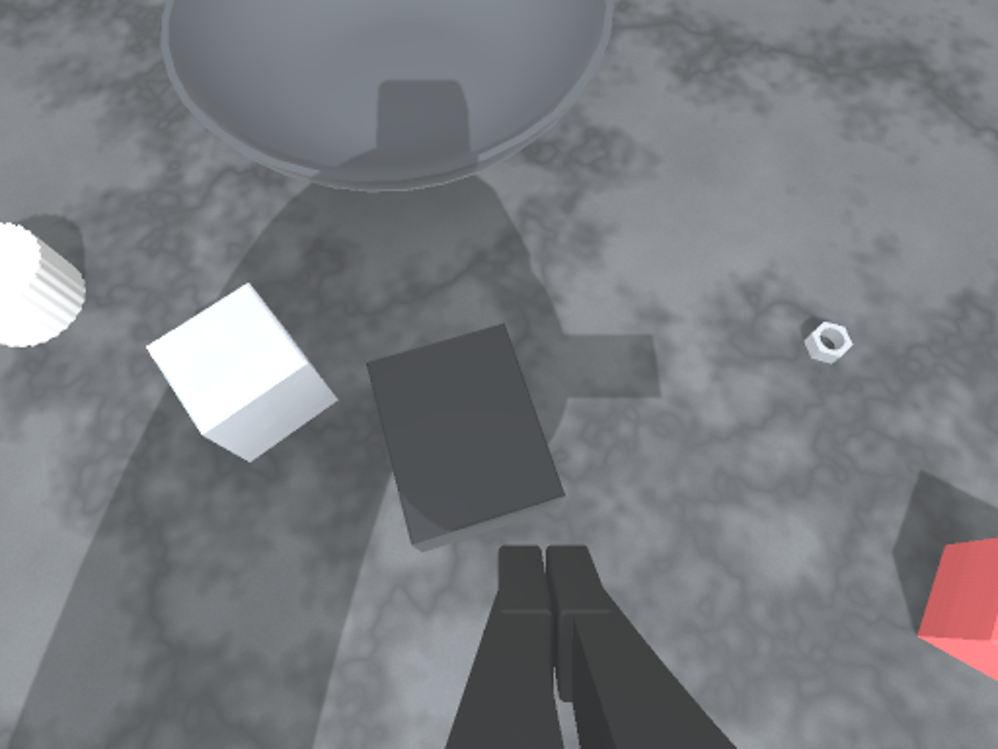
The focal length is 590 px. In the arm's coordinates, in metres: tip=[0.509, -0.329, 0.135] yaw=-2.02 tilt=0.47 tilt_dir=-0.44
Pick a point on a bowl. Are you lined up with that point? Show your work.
Bowl: at (383, 80)
Where the gripper would land: (532, 588)
Error right in the picture: about -0.063 m
Error up in the picture: about 0.219 m
Picture right, in the arm's axes = (cos(yaw), sin(yaw)) = (cos(-2.02), sin(-2.02)) = (-0.434, -0.901)
Picture up, in the arm's axes = (-sin(yaw), cos(yaw)) = (0.901, -0.434)
Move = error right * picture right + error up * picture up = -0.063 * (-0.434, -0.901) + 0.219 * (0.901, -0.434) = (0.225, -0.038) m
Target = tip + move = (0.509, -0.329) + (0.225, -0.038) = (0.734, -0.367) m
Distance to move = sqrt(0.225^2 + (-0.038)^2) = 0.228 m
Lined up (within 0.02 m)? 0.228 >= 0.02, so no
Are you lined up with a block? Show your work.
Block: at (462, 437)
Where the gripper would land: (532, 588)
Error right in the picture: about -0.022 m
Error up in the picture: about 0.044 m
Picture right, in the arm's axes = (cos(yaw), sin(yaw)) = (cos(-2.02), sin(-2.02)) = (-0.434, -0.901)
Picture up, in the arm's axes = (-sin(yaw), cos(yaw)) = (0.901, -0.434)
Move = error right * picture right + error up * picture up = -0.022 * (-0.434, -0.901) + 0.044 * (0.901, -0.434) = (0.049, 0.001) m
Target = tip + move = (0.509, -0.329) + (0.049, 0.001) = (0.558, -0.328) m
Distance to move = sqrt(0.049^2 + 0.001^2) = 0.049 m
Lined up (within 0.02 m)? 0.049 >= 0.02, so no
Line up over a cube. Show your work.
Cube: at (240, 375)
Where the gripper would land: (532, 588)
Error right in the picture: about -0.090 m
Error up in the picture: about 0.061 m
Picture right, in the arm's axes = (cos(yaw), sin(yaw)) = (cos(-2.02), sin(-2.02)) = (-0.434, -0.901)
Picture up, in the arm's axes = (-sin(yaw), cos(yaw)) = (0.901, -0.434)
Move = error right * picture right + error up * picture up = -0.090 * (-0.434, -0.901) + 0.061 * (0.901, -0.434) = (0.094, 0.055) m
Target = tip + move = (0.509, -0.329) + (0.094, 0.055) = (0.603, -0.274) m
Distance to move = sqrt(0.094^2 + 0.055^2) = 0.109 m
Lined up already (within 0.02 m)? 0.109 >= 0.02, so no
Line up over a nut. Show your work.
Nut: at (835, 336)
Where the gripper would land: (532, 588)
Error right in the picture: about 0.116 m
Error up in the picture: about 0.088 m
Picture right, in the arm's axes = (cos(yaw), sin(yaw)) = (cos(-2.02), sin(-2.02)) = (-0.434, -0.901)
Picture up, in the arm's axes = (-sin(yaw), cos(yaw)) = (0.901, -0.434)
Move = error right * picture right + error up * picture up = 0.116 * (-0.434, -0.901) + 0.088 * (0.901, -0.434) = (0.029, -0.143) m
Target = tip + move = (0.509, -0.329) + (0.029, -0.143) = (0.538, -0.472) m
Distance to move = sqrt(0.029^2 + (-0.143)^2) = 0.146 m
Lined up already (within 0.02 m)? 0.146 >= 0.02, so no
